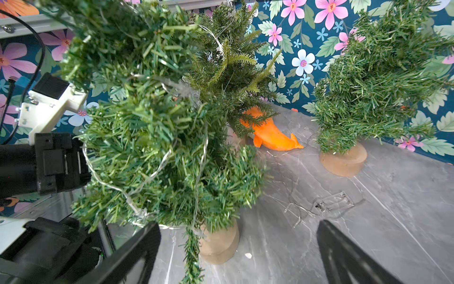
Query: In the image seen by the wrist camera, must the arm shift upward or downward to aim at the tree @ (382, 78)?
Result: Up
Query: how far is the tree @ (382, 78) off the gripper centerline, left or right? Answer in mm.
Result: 252 mm right
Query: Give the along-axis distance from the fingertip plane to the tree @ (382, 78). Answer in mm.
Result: 227 mm
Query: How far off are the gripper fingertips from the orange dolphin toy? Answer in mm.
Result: 420 mm
